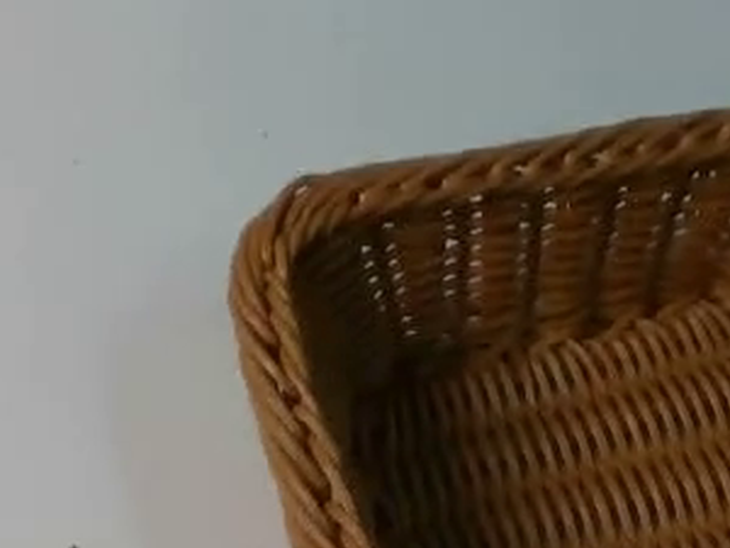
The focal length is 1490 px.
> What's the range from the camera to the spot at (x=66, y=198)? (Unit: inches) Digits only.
18.2
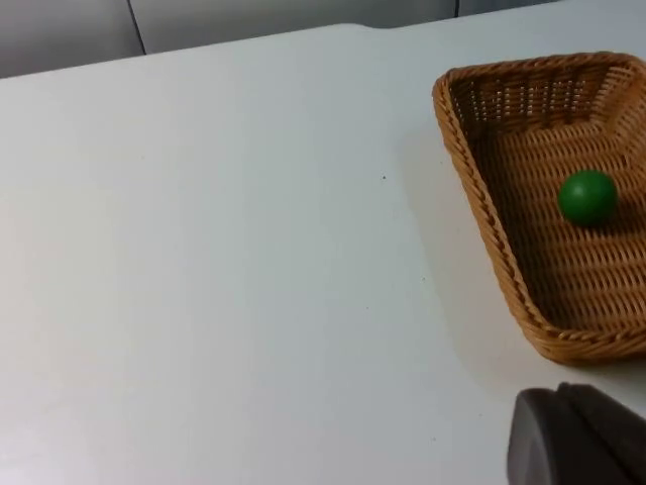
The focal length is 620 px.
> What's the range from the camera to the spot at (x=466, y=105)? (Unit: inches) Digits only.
22.5
